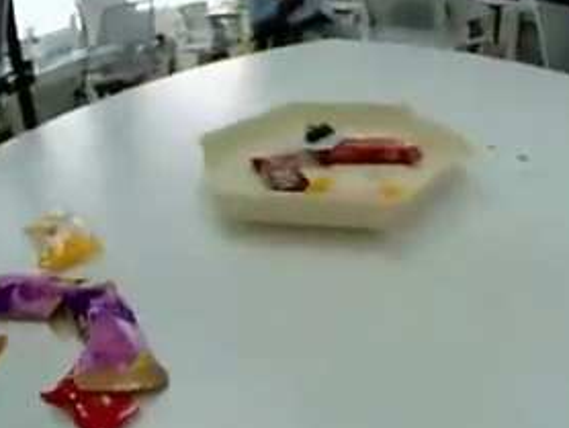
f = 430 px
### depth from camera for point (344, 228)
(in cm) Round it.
From the viewpoint of this photo, point (344, 228) is 27 cm away.

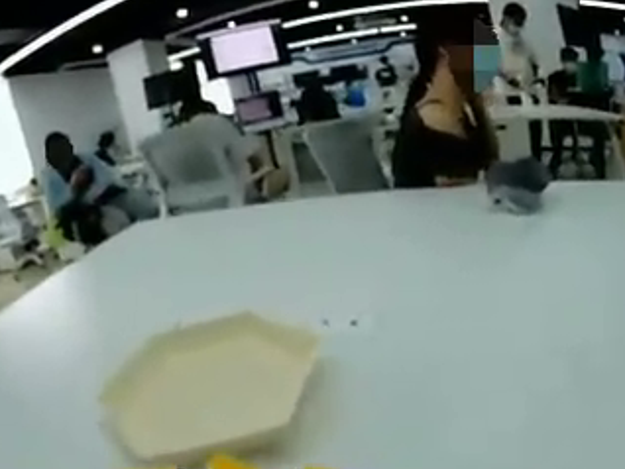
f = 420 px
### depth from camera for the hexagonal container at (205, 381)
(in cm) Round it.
From the viewpoint of this photo, the hexagonal container at (205, 381) is 38 cm away.

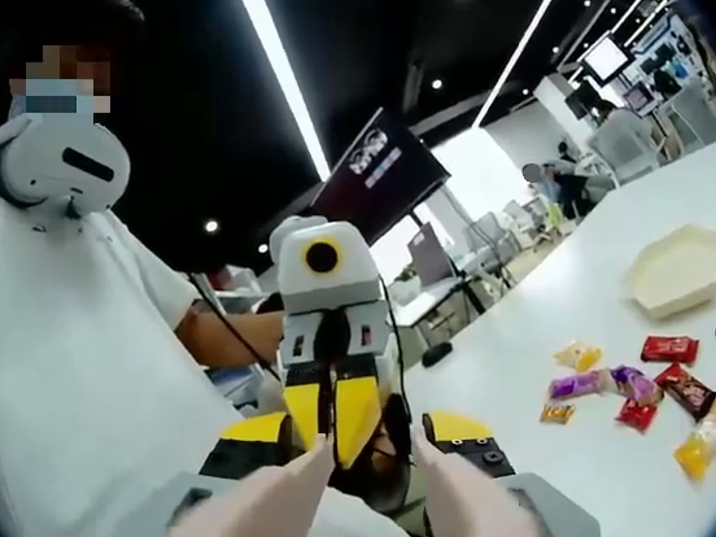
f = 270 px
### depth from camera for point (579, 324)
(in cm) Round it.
From the viewpoint of this photo, point (579, 324) is 35 cm away.

